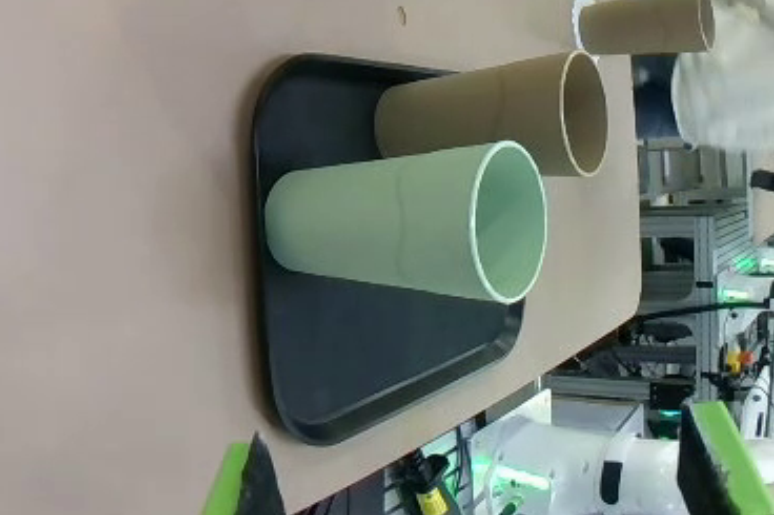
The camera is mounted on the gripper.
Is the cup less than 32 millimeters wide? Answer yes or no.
no
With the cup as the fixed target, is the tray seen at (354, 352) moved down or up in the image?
up
